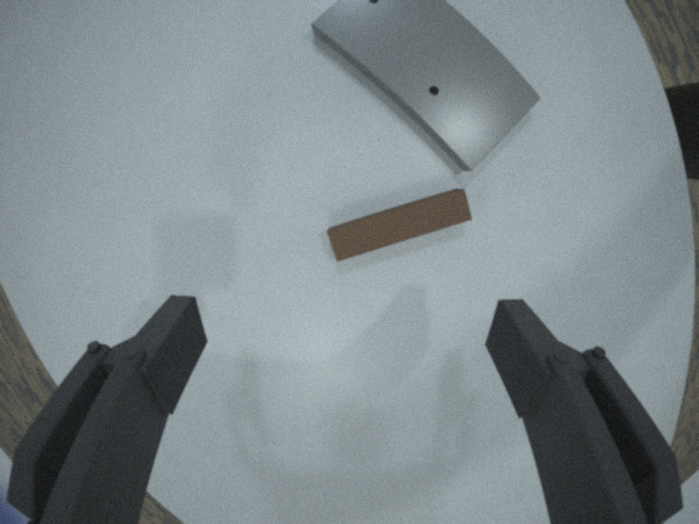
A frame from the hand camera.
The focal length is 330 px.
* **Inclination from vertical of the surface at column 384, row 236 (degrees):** 90 degrees
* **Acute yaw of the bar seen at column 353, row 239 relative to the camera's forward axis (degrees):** 70 degrees
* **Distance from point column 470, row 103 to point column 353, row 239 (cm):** 8.7 centimeters
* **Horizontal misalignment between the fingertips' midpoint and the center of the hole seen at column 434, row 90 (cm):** 10.0 centimeters
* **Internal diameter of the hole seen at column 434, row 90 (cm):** 0.5 centimeters
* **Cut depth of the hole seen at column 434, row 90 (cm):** 0.7 centimeters
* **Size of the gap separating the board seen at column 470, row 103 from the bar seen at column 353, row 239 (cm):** 0.9 centimeters
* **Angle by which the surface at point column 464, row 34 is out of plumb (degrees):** 90 degrees
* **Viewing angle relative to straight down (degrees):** 15 degrees
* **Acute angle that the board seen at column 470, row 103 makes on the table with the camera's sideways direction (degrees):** 43 degrees
